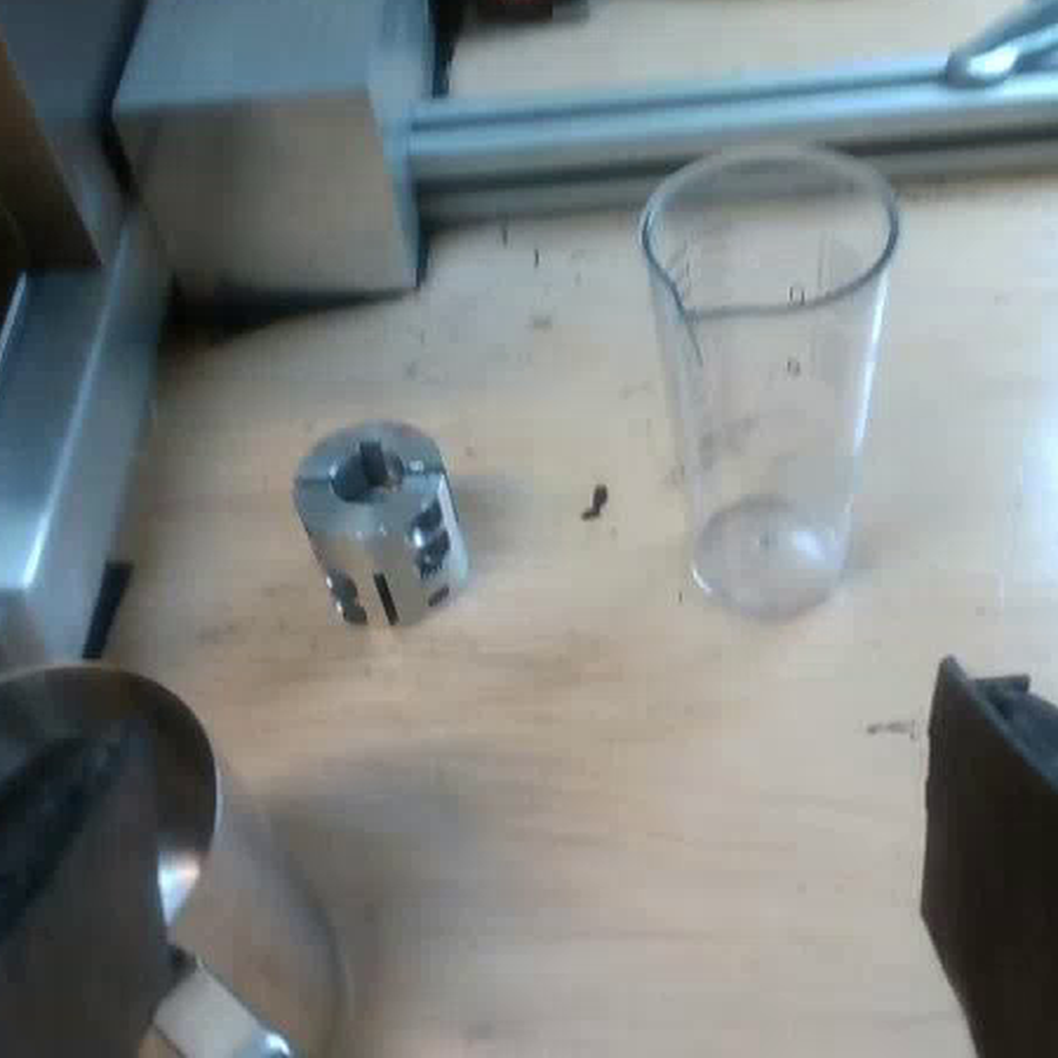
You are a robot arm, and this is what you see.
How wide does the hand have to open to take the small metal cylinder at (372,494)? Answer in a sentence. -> A grasp on the small metal cylinder at (372,494) requires a jaw opening of about 0.038 metres.
